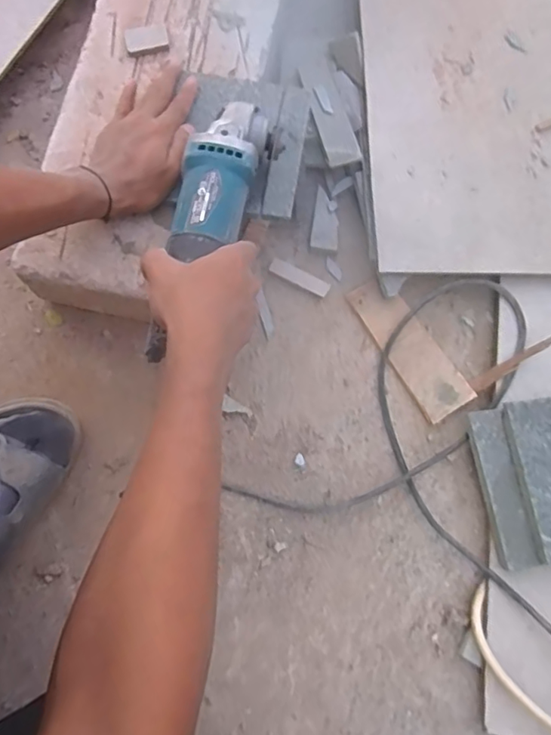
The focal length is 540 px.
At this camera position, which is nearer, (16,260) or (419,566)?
(16,260)

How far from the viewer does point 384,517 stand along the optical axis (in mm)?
578

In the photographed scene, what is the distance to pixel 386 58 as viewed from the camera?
63.7cm

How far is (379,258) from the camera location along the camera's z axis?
23.09 inches

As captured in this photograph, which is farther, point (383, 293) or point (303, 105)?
point (383, 293)

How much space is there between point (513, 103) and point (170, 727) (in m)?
0.70

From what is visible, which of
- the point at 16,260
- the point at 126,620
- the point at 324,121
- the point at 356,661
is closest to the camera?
the point at 126,620

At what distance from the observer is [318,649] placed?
55.4 centimetres

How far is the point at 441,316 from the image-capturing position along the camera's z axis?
2.067 ft

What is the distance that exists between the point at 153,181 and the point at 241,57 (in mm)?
199

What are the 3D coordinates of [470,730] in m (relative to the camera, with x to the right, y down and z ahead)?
(0.180, 0.338, 0.547)

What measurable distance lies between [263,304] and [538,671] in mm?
442

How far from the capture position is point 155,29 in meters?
0.56

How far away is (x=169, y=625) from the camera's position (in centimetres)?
26.2

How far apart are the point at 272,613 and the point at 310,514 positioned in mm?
101

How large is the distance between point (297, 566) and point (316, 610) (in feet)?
0.15

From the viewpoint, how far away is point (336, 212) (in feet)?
2.07

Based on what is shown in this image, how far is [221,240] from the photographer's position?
1.433 feet

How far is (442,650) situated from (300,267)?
1.365ft

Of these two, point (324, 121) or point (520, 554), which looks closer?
point (520, 554)

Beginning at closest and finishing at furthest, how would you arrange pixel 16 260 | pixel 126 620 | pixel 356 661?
1. pixel 126 620
2. pixel 16 260
3. pixel 356 661

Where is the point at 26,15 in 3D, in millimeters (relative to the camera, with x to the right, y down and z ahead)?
(-286, -405, 578)

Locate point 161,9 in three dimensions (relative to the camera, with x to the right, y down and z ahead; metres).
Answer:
(-0.125, -0.396, 0.566)
